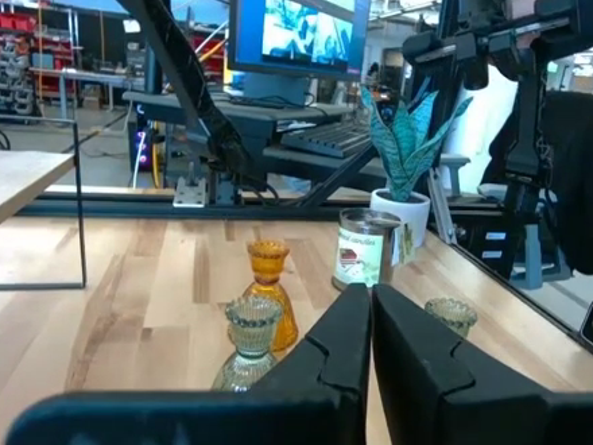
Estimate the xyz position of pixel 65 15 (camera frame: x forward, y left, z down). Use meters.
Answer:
(3.140, 1.592, -1.432)

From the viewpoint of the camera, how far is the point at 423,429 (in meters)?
0.066

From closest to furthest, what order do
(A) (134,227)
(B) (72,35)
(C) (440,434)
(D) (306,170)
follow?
(C) (440,434)
(A) (134,227)
(D) (306,170)
(B) (72,35)

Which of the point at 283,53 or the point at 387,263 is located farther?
the point at 283,53

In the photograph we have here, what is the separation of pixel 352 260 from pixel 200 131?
35.7cm

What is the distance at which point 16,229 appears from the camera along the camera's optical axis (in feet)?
1.676

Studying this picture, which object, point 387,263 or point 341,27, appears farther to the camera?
point 341,27

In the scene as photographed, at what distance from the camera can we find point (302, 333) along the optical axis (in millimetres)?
398

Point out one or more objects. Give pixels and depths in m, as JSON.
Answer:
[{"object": "teal plant", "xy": [398, 194], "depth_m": 0.611}]

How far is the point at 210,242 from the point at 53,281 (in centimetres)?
17.5

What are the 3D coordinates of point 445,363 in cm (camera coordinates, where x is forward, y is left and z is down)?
(6.4, -2.3, 2.1)

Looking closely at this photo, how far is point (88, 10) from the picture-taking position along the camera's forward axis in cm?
313.0

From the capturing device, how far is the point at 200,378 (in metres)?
0.336

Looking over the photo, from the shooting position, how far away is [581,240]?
1.041m

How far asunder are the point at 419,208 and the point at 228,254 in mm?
269

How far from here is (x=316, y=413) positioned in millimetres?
35

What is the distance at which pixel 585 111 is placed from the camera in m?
1.015

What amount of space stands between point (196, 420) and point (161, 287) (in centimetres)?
42.5
